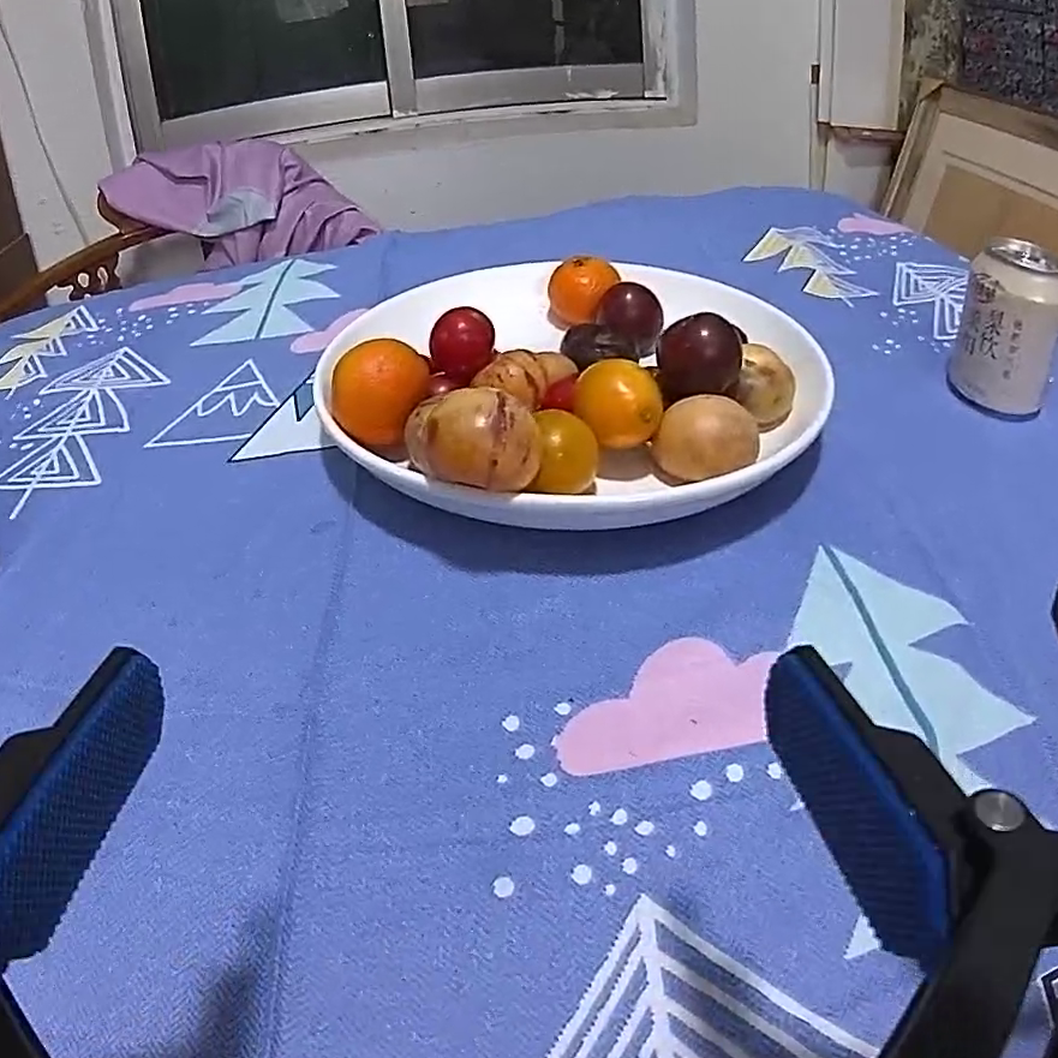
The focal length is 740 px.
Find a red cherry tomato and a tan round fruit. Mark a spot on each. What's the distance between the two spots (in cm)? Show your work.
Red cherry tomato: at (462, 333), depth ~ 33.5 cm
Tan round fruit: at (710, 436), depth ~ 28.9 cm
Difference across the image ~ 11.1 cm
Depth difference = 33.5 - 28.9 = 4.6 cm
Total distance = sqrt(difference across the image**2 + depth difference**2) = sqrt(11.1**2 + 4.6**2) = 12.0 cm
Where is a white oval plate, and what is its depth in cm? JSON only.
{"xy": [509, 296], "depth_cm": 45.9}
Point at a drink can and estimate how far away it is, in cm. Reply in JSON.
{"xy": [1016, 290], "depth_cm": 30.3}
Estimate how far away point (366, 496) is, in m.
0.336
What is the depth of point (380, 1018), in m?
0.148
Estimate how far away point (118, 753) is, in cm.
9.1
